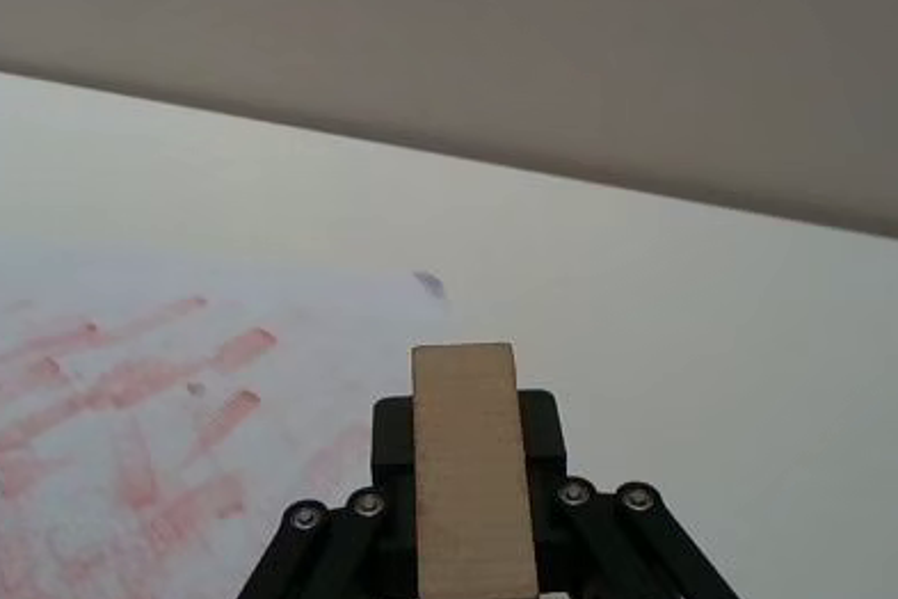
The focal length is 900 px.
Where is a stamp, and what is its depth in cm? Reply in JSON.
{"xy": [471, 494], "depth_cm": 14.5}
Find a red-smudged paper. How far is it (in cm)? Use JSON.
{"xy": [12, 421], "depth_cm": 28.9}
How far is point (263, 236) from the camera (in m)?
0.35
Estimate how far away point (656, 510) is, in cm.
14.1
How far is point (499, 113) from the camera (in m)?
0.38
